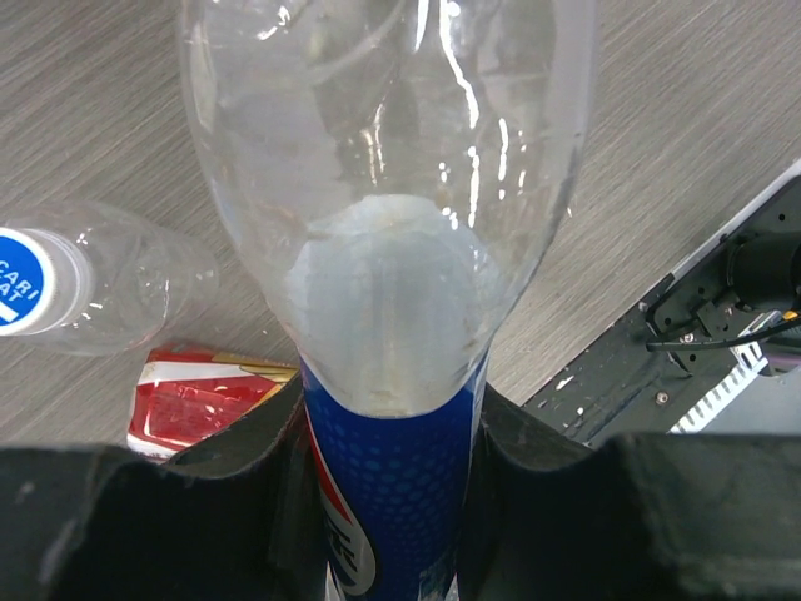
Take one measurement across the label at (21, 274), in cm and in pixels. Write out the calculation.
Physical span ≈ 2.0 cm
Opposite edges: (21, 243), (21, 318)
Apparent span = 318 − 243 = 75 px
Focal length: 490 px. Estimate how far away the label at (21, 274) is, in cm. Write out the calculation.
Depth = focal length × physical span / apparent span = 490 × 2.0 / 75 = 13.1 cm
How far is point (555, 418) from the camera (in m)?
0.396
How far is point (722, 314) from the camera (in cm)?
40.7
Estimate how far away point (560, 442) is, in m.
0.080
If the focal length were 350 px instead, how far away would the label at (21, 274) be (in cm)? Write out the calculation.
Depth = focal length × physical span / apparent span = 350 × 2.0 / 75 = 9.3 cm
